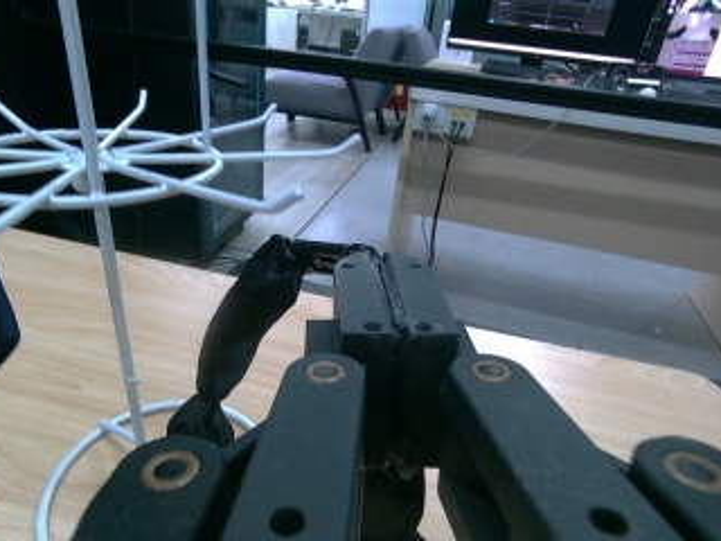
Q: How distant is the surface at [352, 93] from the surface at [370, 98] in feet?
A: 0.9
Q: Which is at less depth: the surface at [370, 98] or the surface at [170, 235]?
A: surface at [170, 235]
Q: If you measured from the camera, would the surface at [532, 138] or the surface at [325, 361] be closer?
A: surface at [325, 361]
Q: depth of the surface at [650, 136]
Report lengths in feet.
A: 4.2
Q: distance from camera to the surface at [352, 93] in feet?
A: 9.8
